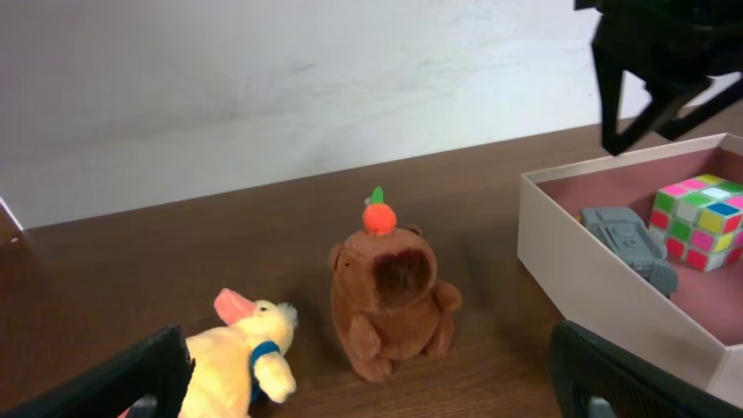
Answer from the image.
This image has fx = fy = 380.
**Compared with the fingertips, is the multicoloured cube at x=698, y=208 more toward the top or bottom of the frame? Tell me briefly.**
The multicoloured cube at x=698, y=208 is nearer the top of the frame than the fingertips.

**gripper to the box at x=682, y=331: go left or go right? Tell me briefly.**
Hmm, right.

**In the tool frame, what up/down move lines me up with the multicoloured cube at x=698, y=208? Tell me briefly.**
Move the gripper 6.1 cm down.

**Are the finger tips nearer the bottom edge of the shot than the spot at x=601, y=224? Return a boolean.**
True.

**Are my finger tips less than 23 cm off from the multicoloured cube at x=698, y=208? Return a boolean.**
False

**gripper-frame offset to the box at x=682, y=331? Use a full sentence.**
Move the gripper 15.9 cm right, 6.8 cm down and 7.4 cm forward.

